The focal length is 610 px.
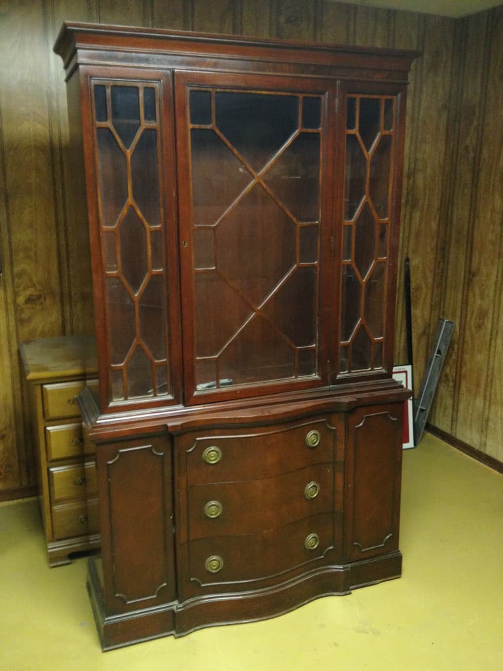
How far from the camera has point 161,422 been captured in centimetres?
200

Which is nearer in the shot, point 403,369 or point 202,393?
point 202,393

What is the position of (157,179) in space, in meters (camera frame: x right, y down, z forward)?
(-0.29, -0.49, 1.90)

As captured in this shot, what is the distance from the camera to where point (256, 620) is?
2193 mm

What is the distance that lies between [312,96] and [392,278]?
712 millimetres

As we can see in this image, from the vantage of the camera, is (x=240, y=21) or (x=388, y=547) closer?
(x=388, y=547)

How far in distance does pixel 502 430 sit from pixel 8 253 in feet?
8.57

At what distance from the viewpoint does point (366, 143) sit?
2.16 meters

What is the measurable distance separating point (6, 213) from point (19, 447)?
1092mm

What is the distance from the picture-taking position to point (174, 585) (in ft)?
7.02

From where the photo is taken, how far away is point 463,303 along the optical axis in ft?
11.4

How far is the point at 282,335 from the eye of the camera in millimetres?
2207

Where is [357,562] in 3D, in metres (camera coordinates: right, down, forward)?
(0.42, 0.89, 2.38)

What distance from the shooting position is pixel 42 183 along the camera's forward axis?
270 centimetres

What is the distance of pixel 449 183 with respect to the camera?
11.5ft

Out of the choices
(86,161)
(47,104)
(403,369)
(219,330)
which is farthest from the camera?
(403,369)

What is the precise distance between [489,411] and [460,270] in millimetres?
809

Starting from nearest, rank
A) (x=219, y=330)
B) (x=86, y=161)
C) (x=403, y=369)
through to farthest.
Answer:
(x=86, y=161)
(x=219, y=330)
(x=403, y=369)

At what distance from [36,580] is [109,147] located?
170cm

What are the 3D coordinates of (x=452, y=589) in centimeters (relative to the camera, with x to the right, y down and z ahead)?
(78, 99, 237)

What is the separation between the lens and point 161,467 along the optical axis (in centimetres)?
204

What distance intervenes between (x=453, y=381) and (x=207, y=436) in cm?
200

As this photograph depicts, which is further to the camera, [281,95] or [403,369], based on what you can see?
[403,369]
